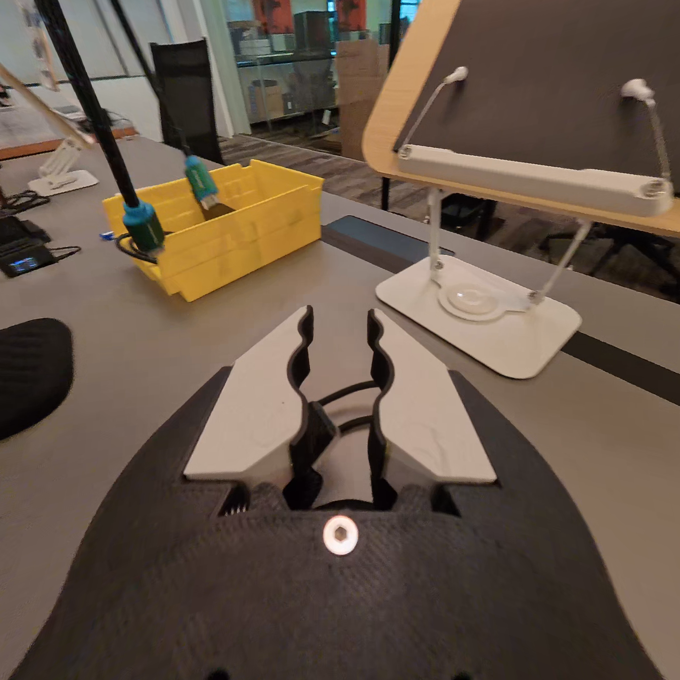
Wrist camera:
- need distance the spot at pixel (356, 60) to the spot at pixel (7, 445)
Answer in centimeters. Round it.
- Approximately 366cm.
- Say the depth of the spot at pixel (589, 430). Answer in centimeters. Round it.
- Approximately 26cm.
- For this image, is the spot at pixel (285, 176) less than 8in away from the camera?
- no
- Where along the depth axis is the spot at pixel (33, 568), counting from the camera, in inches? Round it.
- It's roughly 8in from the lens.
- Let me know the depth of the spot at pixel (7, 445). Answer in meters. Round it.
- The depth is 0.27m.
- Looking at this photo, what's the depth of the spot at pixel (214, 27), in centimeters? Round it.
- The depth is 375cm.
